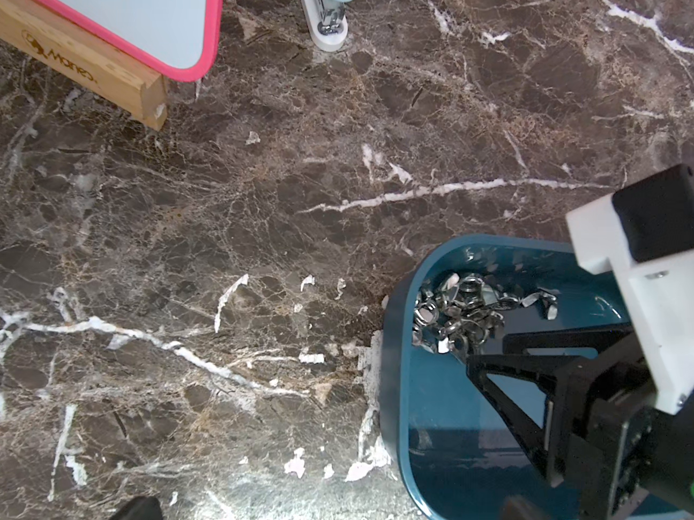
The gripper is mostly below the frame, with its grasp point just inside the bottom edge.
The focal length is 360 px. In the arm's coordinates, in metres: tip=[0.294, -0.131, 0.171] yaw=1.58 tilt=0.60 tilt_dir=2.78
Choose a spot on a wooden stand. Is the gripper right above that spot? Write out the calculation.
Wooden stand: at (17, 20)
Going straight down, the gripper lands at: (274, 411)
Offset right in the picture: about -0.130 m
Offset up in the picture: about 0.188 m
Picture right, in the arm's axes = (cos(yaw), sin(yaw)) = (cos(1.58), sin(1.58)) = (-0.009, 1.000)
Picture up, in the arm's axes = (-sin(yaw), cos(yaw)) = (-1.000, -0.009)
Move = offset right * picture right + offset up * picture up = -0.130 * (-0.009, 1.000) + 0.188 * (-1.000, -0.009) = (-0.187, -0.132) m
New position = tip + move = (0.294, -0.131) + (-0.187, -0.132) = (0.107, -0.263) m
Distance to move = sqrt((-0.187)^2 + (-0.132)^2) = 0.229 m
Lined up (within 0.02 m)? 0.229 >= 0.02, so no
